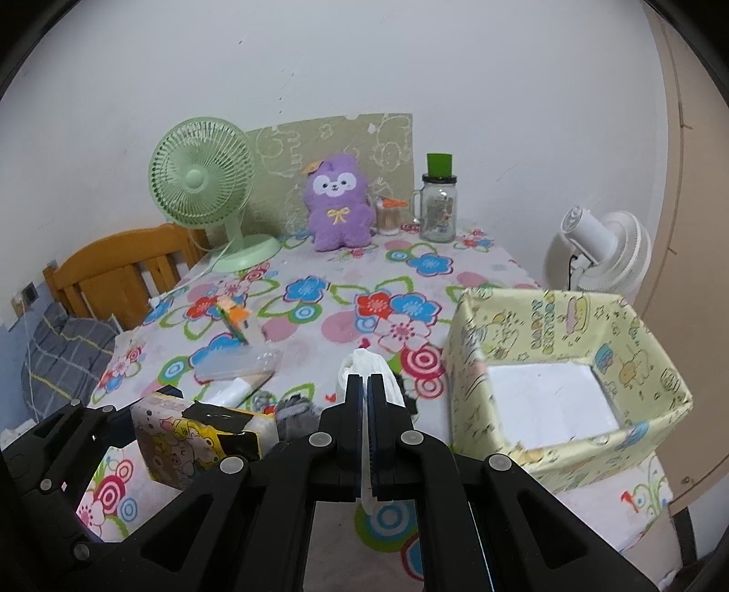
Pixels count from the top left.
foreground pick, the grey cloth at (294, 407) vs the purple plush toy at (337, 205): grey cloth
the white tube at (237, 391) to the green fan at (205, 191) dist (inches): 14
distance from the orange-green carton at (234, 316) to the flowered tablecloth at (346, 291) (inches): 7
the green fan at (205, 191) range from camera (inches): 16
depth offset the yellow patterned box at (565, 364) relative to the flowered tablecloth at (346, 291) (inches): -7
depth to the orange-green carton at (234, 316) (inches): 12
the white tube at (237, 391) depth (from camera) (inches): 10
